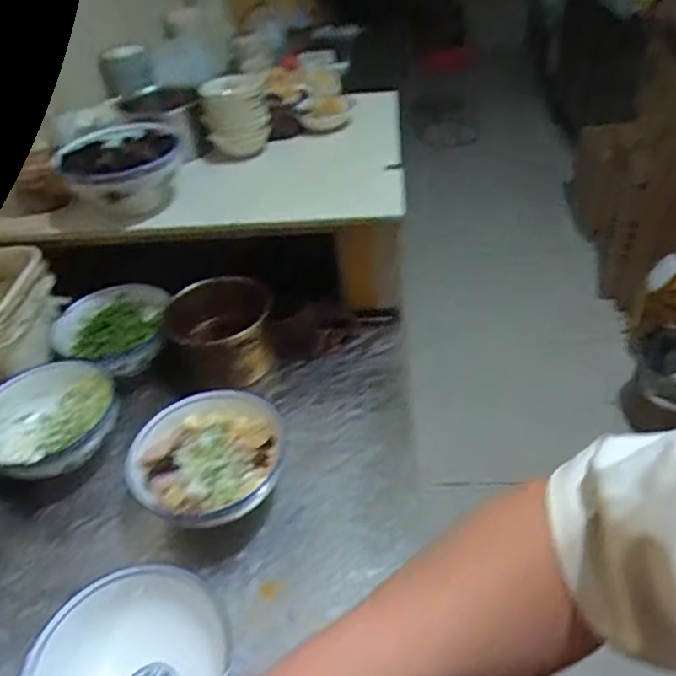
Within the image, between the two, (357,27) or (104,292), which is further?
(357,27)

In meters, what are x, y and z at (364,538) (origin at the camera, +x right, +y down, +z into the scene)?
(0.034, 0.254, 0.764)

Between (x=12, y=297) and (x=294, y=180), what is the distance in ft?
1.763

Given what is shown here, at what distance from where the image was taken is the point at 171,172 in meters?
0.932

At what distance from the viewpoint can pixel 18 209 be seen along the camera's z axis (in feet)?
3.197

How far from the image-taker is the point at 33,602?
0.747 metres

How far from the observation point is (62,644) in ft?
2.056

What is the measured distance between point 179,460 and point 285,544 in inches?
6.79

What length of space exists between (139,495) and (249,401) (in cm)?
19.0

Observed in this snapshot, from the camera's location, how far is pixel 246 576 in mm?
736

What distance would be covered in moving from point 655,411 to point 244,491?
1.254 meters

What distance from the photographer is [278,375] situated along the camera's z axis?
3.228ft

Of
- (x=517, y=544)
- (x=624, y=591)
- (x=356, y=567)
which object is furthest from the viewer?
(x=356, y=567)

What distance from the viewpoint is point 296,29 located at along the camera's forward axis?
2124mm

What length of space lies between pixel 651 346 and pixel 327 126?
3.771 feet

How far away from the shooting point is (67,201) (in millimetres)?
933

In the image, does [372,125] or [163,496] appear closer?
[163,496]

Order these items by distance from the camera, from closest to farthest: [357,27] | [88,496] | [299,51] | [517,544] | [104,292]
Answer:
1. [517,544]
2. [88,496]
3. [104,292]
4. [357,27]
5. [299,51]

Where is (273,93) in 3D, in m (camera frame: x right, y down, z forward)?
(-0.133, -0.506, 1.242)

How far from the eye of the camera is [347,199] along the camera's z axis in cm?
114.5

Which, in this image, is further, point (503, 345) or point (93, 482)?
point (503, 345)

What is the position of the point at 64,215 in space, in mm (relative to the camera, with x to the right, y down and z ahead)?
(-437, -196, 959)

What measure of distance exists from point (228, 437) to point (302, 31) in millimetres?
1785
